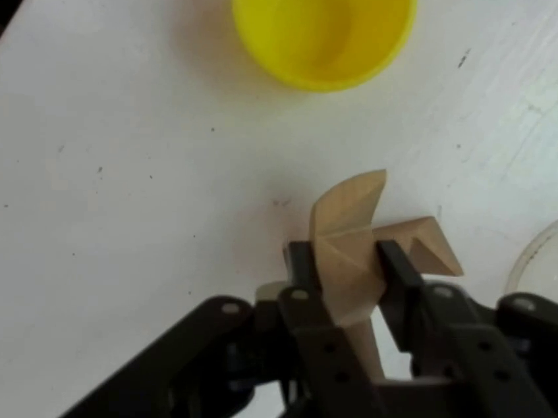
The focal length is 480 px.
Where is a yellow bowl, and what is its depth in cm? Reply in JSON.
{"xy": [325, 19], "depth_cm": 18.0}
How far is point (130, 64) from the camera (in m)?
0.183
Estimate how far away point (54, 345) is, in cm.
19.7
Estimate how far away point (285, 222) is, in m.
0.192
